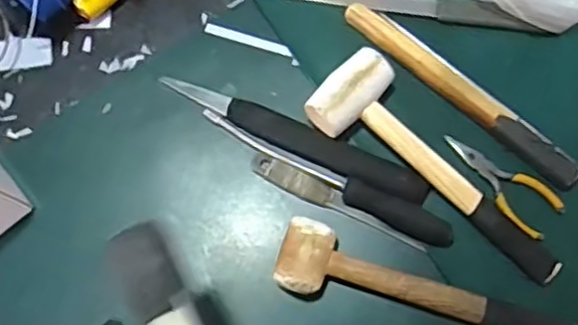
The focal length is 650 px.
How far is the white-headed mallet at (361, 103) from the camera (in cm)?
57.6
